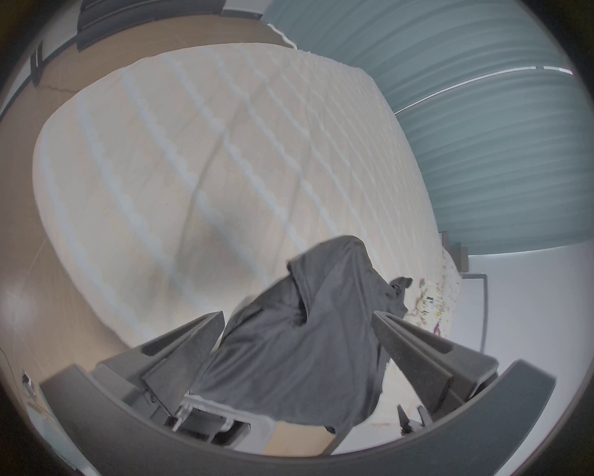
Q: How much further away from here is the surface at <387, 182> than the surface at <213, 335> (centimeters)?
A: 40.3 centimeters
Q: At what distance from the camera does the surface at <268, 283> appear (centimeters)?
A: 21.0 centimeters
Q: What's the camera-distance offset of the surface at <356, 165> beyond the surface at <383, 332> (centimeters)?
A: 29.6 centimeters
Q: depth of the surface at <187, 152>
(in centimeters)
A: 16.0 centimeters
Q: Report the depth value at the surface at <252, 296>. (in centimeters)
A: 19.6 centimeters
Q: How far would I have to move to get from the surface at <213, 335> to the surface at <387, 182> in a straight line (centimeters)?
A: 59.0 centimeters
